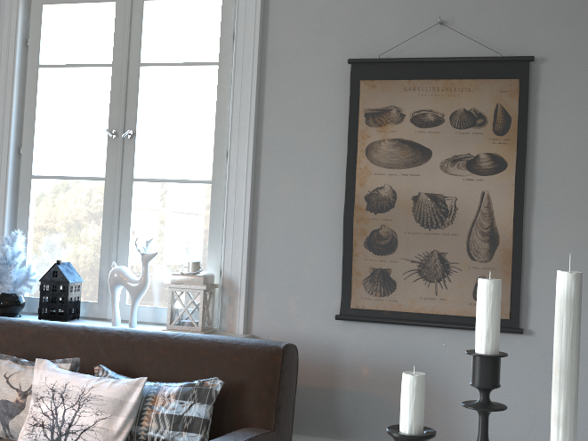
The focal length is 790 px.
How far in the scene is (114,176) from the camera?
3.87 meters

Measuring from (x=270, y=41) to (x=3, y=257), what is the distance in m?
1.60

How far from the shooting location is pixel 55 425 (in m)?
2.75

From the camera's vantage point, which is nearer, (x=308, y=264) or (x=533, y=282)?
(x=533, y=282)

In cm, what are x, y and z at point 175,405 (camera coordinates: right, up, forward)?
(-41, -64, 278)

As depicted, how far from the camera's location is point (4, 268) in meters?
3.85

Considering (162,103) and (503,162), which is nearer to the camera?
(503,162)

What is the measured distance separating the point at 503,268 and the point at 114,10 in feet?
7.38

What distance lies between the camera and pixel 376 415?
3.36m

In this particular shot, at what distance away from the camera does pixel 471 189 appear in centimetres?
323

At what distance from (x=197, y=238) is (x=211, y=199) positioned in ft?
0.64

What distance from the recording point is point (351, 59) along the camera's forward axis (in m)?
3.41

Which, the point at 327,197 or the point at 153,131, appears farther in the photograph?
the point at 153,131

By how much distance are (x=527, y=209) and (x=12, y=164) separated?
2.51 meters

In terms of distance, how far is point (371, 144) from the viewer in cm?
337

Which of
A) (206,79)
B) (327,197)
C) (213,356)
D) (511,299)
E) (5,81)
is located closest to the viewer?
(213,356)

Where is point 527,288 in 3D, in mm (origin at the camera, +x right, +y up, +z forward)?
(957, -279, 3179)

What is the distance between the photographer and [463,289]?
3.23m

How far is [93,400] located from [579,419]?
186 centimetres

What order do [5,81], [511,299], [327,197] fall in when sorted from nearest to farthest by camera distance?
1. [511,299]
2. [327,197]
3. [5,81]

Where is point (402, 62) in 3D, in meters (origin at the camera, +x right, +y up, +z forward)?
(0.46, 0.67, 3.34)

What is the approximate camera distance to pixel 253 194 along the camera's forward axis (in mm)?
3581

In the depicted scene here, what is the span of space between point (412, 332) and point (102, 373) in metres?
1.26
